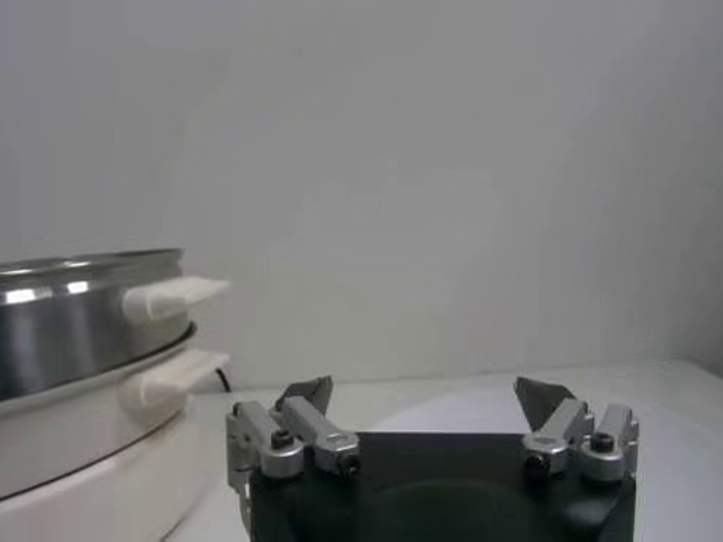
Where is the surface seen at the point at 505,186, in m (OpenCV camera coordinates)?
(0.196, -0.115, 0.639)

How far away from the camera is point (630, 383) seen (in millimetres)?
582

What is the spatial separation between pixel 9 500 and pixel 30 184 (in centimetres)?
56.3

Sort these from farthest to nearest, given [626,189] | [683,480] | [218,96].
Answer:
[218,96]
[626,189]
[683,480]

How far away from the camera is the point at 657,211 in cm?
61.6

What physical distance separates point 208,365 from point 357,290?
31.8 cm

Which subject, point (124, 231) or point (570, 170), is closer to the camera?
point (570, 170)

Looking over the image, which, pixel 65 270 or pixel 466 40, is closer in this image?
pixel 65 270

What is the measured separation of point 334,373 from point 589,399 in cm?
34.7

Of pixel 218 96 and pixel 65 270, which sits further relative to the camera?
pixel 218 96

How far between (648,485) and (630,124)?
45.5 cm

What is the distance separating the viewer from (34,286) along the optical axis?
306 mm

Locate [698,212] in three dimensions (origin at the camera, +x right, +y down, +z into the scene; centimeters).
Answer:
(45.4, -7.8, 60.8)

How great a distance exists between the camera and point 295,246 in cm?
69.1

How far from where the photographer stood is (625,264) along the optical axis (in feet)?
2.072

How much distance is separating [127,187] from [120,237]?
7.3 centimetres

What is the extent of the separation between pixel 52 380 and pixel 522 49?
0.614 m

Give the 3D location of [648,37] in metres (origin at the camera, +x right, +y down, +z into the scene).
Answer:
(0.370, -0.301, 0.587)

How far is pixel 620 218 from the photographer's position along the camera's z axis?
62.4 cm

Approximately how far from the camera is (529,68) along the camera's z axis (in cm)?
61.4

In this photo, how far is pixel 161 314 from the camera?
0.358 meters

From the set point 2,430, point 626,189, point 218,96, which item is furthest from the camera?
point 218,96

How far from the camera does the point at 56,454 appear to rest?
32.0cm
